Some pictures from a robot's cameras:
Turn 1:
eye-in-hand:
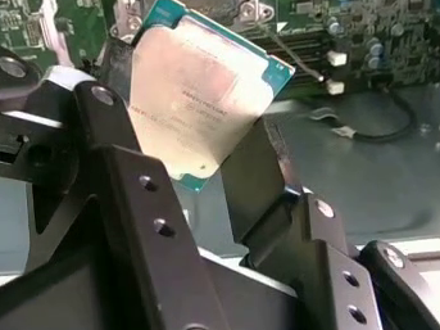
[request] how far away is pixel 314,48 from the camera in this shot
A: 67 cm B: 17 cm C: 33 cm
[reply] C
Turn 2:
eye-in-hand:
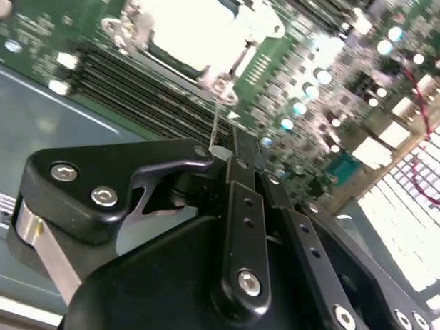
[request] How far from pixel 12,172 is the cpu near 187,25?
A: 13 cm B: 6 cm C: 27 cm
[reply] A
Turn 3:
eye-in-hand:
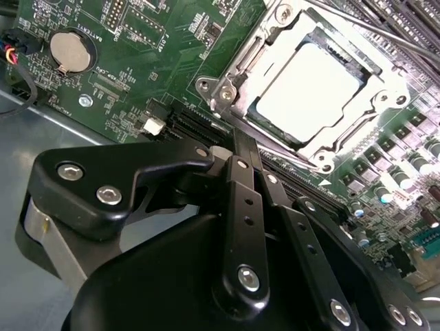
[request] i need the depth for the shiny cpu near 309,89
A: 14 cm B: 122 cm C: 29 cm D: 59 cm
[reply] A
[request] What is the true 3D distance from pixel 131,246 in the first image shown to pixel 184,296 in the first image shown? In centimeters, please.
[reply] 1 cm
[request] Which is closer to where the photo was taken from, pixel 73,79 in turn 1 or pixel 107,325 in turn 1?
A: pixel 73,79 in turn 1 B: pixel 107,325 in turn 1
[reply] B
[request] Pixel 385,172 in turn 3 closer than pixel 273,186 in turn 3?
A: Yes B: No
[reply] B
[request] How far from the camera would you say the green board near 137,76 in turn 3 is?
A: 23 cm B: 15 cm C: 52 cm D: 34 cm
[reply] B
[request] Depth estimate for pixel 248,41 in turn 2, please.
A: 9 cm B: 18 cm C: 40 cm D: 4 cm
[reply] B
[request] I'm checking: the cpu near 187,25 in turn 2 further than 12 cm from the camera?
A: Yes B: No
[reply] A
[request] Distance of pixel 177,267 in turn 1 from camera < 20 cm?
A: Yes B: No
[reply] A
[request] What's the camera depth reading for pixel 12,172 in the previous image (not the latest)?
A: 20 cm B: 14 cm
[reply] B
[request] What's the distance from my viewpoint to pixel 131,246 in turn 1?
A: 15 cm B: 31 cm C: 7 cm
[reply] C
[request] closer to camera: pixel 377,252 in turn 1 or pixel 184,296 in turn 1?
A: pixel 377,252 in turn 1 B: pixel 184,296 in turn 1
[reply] B
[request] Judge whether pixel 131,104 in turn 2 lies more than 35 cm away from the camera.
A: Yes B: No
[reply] B
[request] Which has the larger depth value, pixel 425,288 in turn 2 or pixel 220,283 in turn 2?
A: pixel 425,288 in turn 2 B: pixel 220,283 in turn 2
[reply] A
